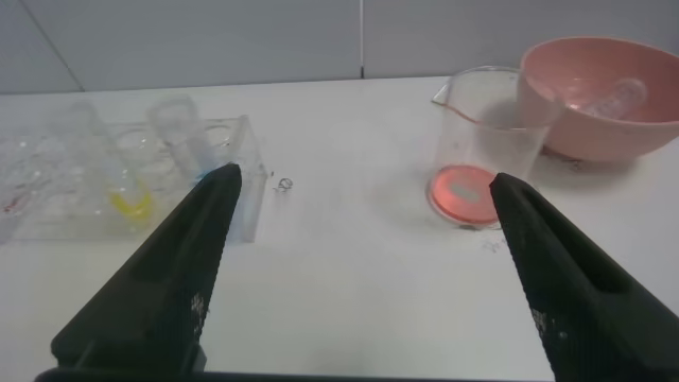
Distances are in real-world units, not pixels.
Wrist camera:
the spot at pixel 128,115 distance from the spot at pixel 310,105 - 24.0 centimeters
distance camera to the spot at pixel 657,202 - 30.2 centimeters
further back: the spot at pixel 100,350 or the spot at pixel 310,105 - the spot at pixel 310,105
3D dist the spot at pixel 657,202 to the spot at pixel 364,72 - 33.6 centimeters
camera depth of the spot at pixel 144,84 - 47.5 centimeters
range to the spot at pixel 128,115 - 44.8 centimeters
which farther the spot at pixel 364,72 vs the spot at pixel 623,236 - the spot at pixel 364,72
